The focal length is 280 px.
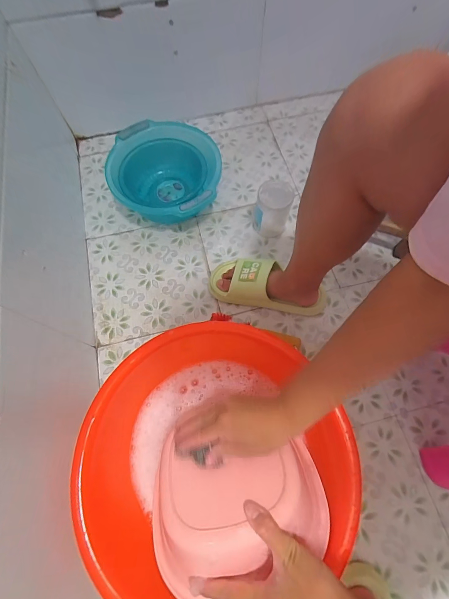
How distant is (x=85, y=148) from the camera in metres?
0.952

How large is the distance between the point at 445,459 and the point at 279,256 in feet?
1.713

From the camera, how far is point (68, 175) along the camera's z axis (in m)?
0.856

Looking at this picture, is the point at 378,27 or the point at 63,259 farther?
the point at 378,27

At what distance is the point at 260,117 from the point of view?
914 millimetres

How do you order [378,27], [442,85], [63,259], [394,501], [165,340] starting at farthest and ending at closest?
[378,27], [63,259], [394,501], [165,340], [442,85]

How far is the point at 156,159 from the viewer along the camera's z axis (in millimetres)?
829

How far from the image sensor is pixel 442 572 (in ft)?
1.653

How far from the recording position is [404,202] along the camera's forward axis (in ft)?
0.955

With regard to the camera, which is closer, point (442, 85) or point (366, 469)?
point (442, 85)

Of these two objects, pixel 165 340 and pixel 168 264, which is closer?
pixel 165 340

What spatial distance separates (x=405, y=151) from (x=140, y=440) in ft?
1.703

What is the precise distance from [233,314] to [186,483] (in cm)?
40.1

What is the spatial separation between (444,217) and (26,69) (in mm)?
970

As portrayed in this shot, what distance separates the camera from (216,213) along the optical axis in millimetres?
812

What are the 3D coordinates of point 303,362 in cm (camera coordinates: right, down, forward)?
(11.4, 9.2, 41.1)

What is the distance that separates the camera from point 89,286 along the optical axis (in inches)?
28.38

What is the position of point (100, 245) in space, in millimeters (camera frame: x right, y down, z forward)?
(-344, -150, 788)

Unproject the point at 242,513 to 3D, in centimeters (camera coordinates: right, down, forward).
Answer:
(1.9, 23.1, 30.7)

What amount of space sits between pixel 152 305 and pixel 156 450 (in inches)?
13.58

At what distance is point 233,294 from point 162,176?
0.451m

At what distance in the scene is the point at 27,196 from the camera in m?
0.721

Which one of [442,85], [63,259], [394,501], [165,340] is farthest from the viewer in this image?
[63,259]
